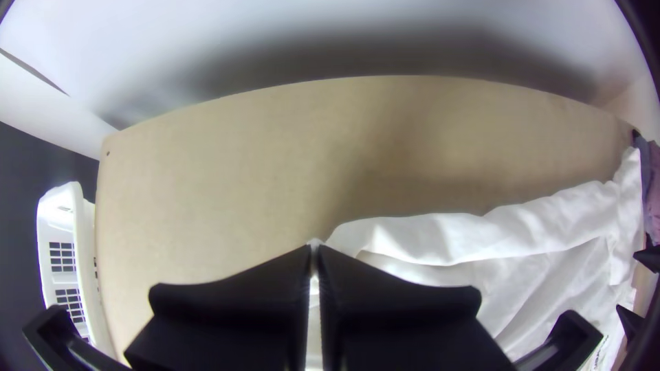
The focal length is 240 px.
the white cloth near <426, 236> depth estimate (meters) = 0.151
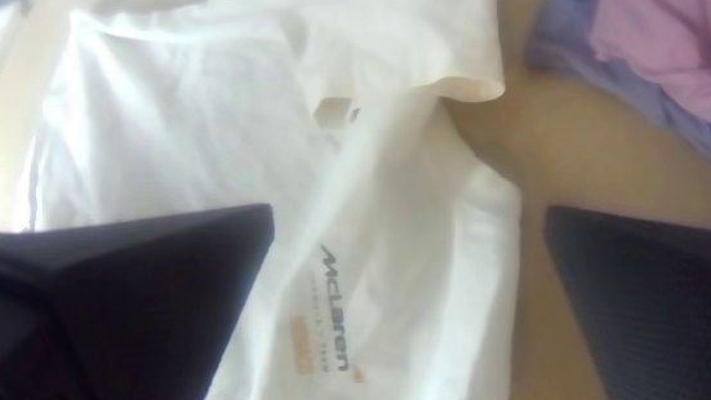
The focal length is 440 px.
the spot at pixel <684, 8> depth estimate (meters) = 0.181
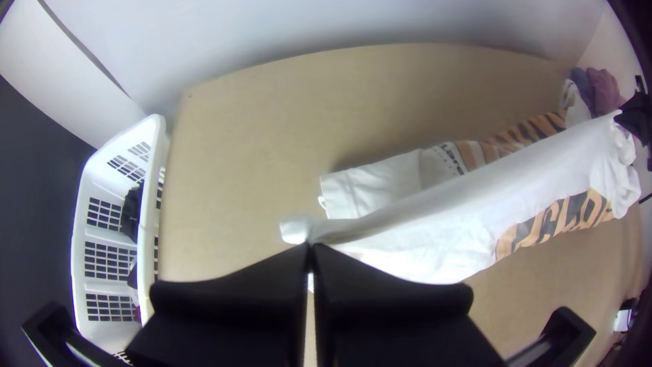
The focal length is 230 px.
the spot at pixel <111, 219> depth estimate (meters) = 0.496
